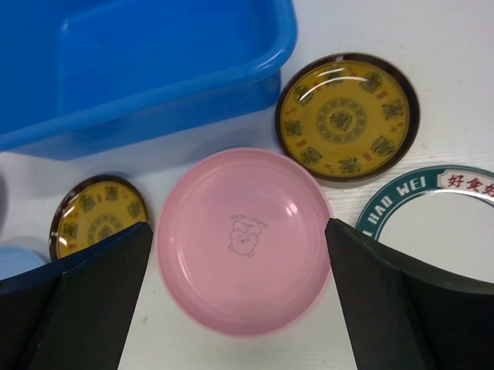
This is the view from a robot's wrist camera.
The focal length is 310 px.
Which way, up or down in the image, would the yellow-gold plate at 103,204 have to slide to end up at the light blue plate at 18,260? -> down
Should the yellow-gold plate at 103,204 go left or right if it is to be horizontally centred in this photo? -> right
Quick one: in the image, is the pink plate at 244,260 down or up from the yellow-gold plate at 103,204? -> down
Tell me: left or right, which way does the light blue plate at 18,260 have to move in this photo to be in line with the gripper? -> right
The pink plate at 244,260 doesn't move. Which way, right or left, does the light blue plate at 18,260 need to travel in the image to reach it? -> right
